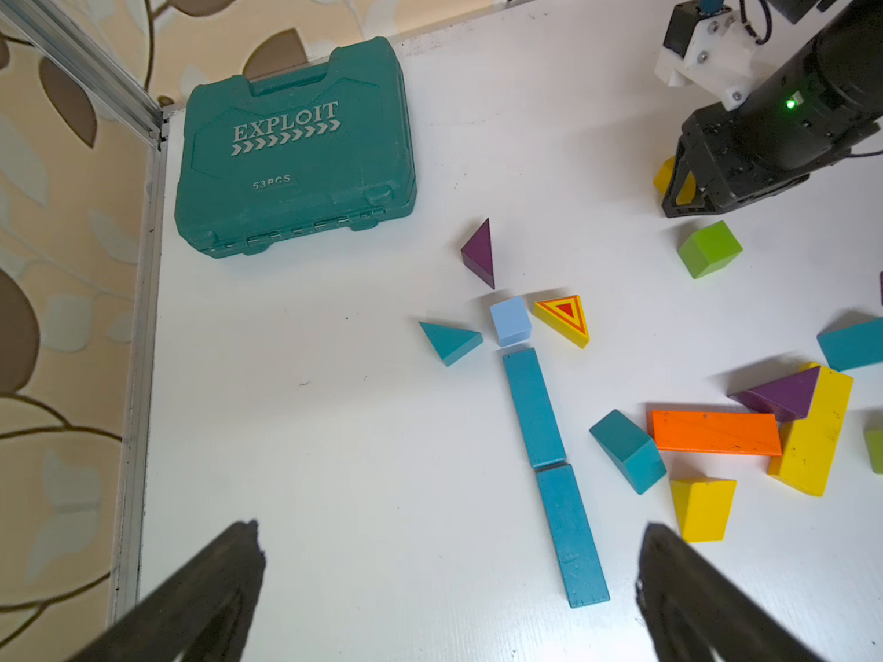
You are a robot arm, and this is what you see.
[request] How far the fingers are from the purple wedge at (480,251)? Round it. Spell it out.
[reply] twenty-nine centimetres
[request] Distance of the pale blue cube at (512,320) from the gripper fingertips? Round it. Spell it out.
[reply] twenty-five centimetres
[request] how far left or right do the fingers have to go to be in line with the yellow-and-red triangle at (564,317)
Round it. Spell it out.
[reply] ten centimetres right
[request] Robot, how far are your fingertips from the teal wedge at (451,341)? Round it. Spell it out.
[reply] twenty-four centimetres
[request] Given the gripper's current pointing direction, how far ahead of the fingertips is the yellow-and-red triangle at (564,317)? Round it. Spell it out.
[reply] twenty-three centimetres
